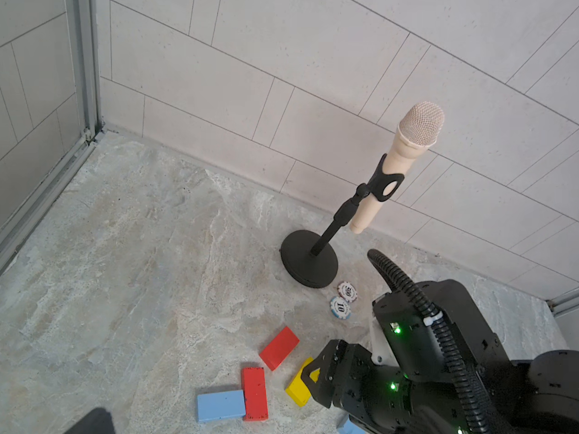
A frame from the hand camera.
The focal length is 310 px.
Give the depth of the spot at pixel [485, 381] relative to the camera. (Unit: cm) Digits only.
21.7
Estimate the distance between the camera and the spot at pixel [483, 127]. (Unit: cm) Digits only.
55.6
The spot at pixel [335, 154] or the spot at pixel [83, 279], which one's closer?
spot at pixel [83, 279]
